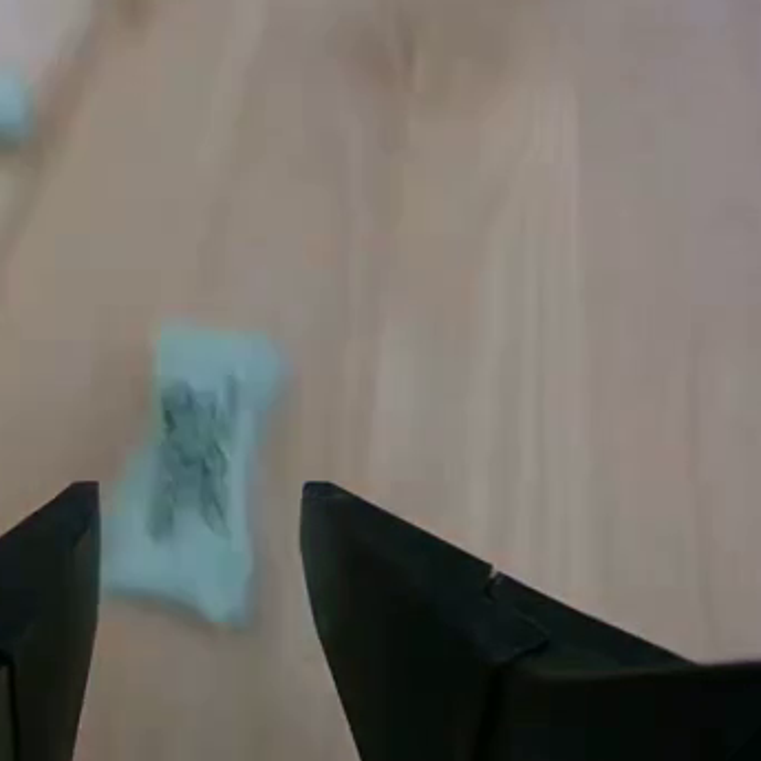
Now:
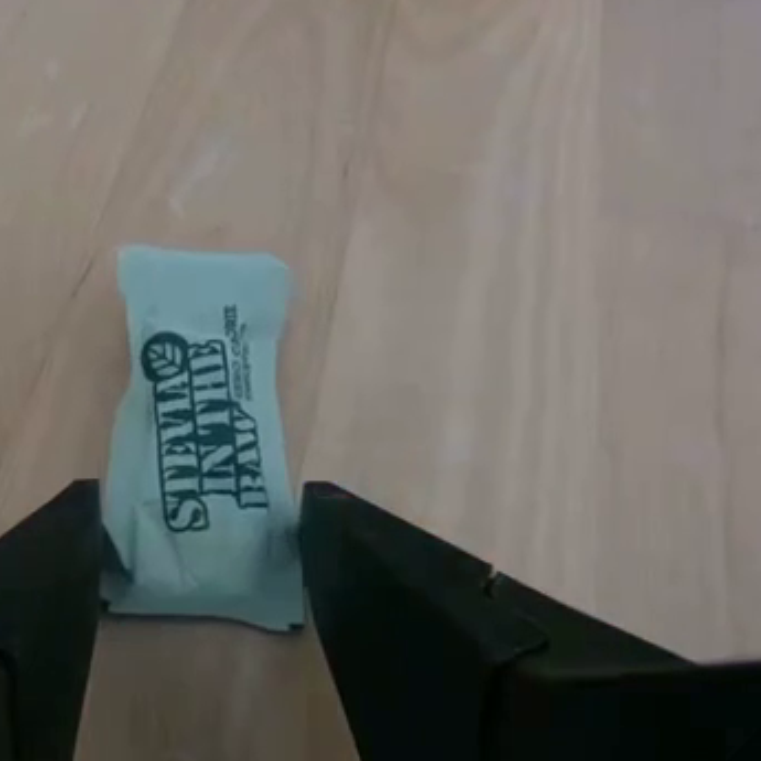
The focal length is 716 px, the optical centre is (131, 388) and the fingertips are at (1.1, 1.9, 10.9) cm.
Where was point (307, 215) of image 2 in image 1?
[340, 317]
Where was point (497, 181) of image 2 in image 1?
[499, 291]
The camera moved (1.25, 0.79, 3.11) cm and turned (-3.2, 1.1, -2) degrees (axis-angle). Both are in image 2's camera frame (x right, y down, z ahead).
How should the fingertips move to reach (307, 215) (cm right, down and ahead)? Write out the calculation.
In image 1: (340, 317)
Lens distortion: small
Corrected for the turn = (340, 317) rotated by (3.2, -1.1, 2) degrees = (330, 284)
Shift in y = 284 − 215 = 69 px
Pixels from centre = 284 − 388 = -104 px
Depth = (focal length × move down − pixels from centre × move ahead) / shift = (716 × 0.79 − (-104) × 3.11) / 69 = (565.64 − (-323.44)) / 69 = 889.08 / 69 = 12.9 cm
Right of the camera = (x − centre x) × depth / focal length = (307 − 131) × 12.9 / 716 = 3.2 cm
Down from the camera = (y − centre y) × depth / focal length = (215 − 388) × 12.9 / 716 = -3.1 cm
From the fingertips = (right, down, depth) − fingertips = (3.2, -3.1, 12.9) − (1.1, 1.9, 10.9) = (2.1, -5.0, 2.0) cm
Between the fingers? no
